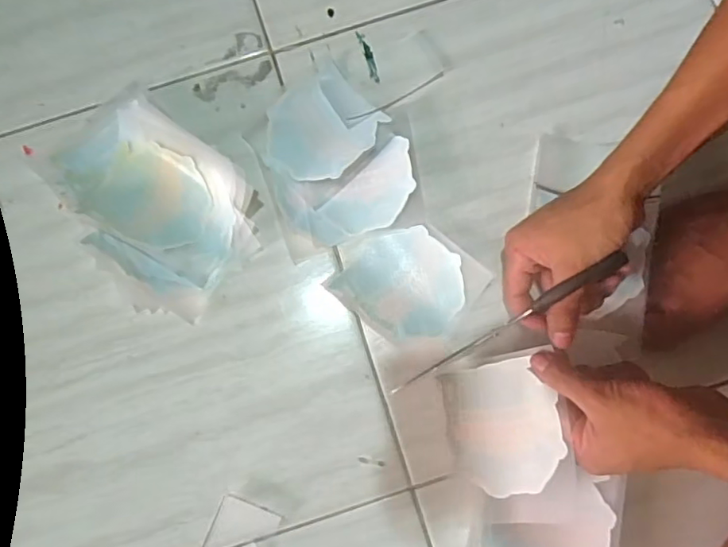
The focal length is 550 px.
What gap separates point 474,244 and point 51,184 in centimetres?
36.6

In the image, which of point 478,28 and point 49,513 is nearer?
point 49,513

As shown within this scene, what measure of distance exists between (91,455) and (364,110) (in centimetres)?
36.8

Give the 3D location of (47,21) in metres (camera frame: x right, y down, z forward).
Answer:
(-0.297, -0.237, 0.512)

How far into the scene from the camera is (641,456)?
0.341m

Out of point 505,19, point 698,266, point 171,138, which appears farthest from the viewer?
point 505,19

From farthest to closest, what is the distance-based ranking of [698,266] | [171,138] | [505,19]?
[505,19] → [171,138] → [698,266]

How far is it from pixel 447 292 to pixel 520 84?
0.203 meters

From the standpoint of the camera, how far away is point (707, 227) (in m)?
0.425

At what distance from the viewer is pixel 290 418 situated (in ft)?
1.454

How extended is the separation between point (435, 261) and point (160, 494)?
11.41 inches

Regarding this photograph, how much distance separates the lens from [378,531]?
42.9cm

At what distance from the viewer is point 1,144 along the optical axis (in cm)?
48.9

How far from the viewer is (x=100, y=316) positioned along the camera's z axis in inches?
18.18

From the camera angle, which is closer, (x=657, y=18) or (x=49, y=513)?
(x=49, y=513)

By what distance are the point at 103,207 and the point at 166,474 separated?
0.738 ft

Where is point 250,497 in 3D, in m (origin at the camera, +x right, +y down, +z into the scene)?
(-0.089, 0.177, 0.431)

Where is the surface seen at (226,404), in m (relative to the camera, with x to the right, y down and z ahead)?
(-0.113, 0.107, 0.447)

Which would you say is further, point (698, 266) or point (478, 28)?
point (478, 28)

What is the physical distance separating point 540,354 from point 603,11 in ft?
1.081

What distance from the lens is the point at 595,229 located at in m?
0.369

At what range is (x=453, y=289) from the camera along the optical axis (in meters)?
0.453

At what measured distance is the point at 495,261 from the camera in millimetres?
453
